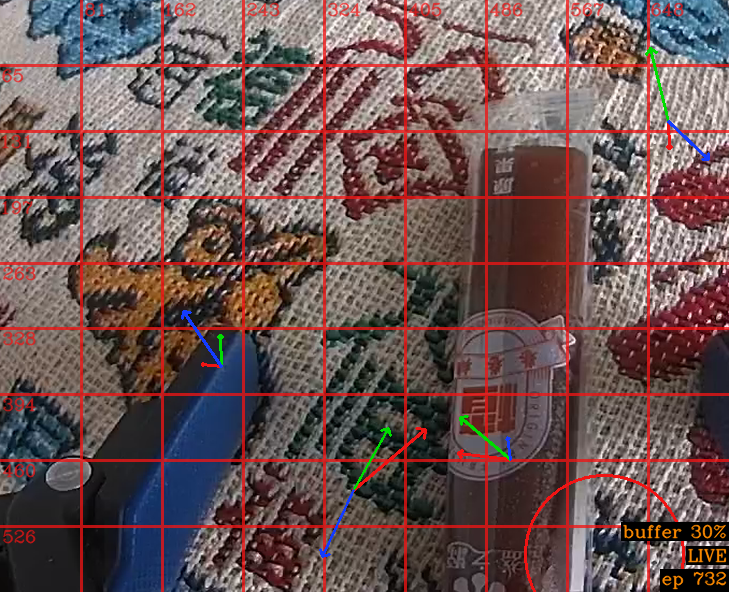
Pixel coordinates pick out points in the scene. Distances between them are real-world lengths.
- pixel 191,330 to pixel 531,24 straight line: 4 inches.
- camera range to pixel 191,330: 5 inches.
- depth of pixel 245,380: 5 inches.
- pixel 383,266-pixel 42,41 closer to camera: Pixel 383,266.
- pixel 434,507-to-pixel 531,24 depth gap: 2 inches.
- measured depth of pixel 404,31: 6 inches.
